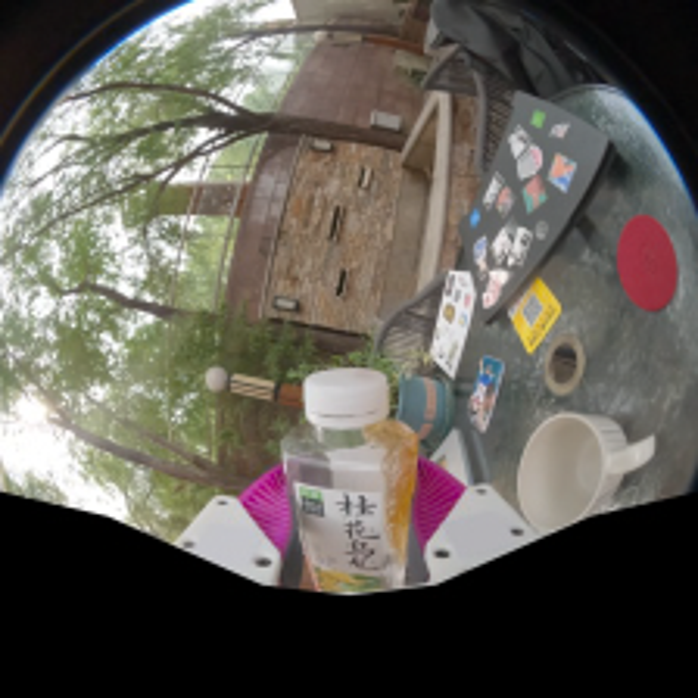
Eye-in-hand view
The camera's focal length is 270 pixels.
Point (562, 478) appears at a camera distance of 0.21 meters.
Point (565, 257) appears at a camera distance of 0.26 meters.
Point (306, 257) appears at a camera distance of 3.12 meters.
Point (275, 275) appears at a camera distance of 3.15 meters.
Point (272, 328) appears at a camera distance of 2.94 meters.
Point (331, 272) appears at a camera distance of 3.16 meters.
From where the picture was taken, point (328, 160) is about 2.89 meters away.
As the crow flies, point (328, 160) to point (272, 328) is 2.28 meters.
